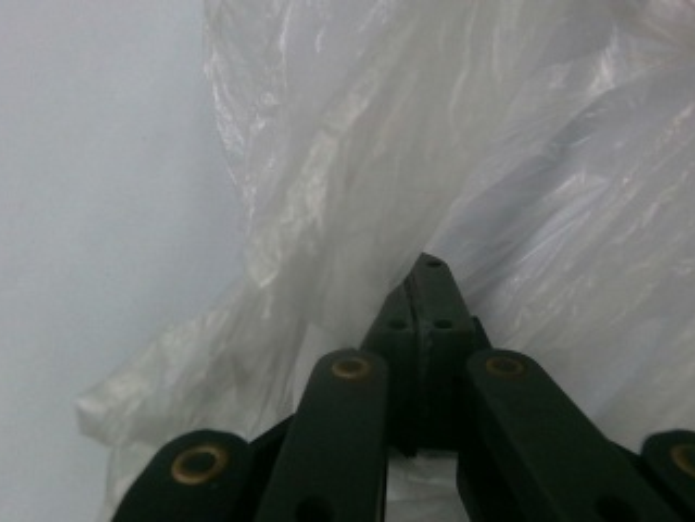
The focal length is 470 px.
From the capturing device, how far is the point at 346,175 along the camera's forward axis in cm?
11.4

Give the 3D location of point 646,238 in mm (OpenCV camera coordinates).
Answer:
(67, -5, 104)

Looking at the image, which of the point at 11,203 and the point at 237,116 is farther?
the point at 11,203

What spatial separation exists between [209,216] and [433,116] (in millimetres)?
69

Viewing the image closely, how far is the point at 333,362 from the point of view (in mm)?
75

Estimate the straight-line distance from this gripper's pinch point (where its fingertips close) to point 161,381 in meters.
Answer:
0.06

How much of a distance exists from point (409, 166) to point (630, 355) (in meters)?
0.07

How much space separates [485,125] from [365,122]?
0.03m

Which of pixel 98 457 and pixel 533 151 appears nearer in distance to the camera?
pixel 533 151

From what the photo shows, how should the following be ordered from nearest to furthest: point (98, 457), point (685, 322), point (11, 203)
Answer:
point (685, 322), point (98, 457), point (11, 203)

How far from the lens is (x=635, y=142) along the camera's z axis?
10.9cm

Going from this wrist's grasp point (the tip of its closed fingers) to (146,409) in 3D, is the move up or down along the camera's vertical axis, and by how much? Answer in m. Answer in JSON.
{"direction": "down", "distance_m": 0.029}

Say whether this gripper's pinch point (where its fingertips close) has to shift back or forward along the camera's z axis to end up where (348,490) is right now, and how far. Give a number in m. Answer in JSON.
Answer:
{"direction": "back", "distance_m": 0.063}

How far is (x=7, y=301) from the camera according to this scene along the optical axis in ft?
0.51

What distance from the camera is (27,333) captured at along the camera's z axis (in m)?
0.15

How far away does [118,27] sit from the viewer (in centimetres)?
15.9

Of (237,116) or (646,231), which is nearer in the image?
(646,231)

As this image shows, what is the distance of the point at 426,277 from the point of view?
0.09 m

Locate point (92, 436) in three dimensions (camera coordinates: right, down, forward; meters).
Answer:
(-0.069, 0.047, 0.127)

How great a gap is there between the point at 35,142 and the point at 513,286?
161 millimetres

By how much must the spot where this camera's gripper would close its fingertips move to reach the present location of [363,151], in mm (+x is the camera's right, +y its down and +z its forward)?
(-8, -34, 1)

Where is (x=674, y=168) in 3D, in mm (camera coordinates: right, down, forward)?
(74, -21, 105)

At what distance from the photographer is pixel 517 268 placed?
113mm

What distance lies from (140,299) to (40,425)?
1.96 inches

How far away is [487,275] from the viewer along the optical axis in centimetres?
9.8

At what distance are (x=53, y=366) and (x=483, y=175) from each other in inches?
5.38

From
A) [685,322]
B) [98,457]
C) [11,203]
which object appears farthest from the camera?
[11,203]
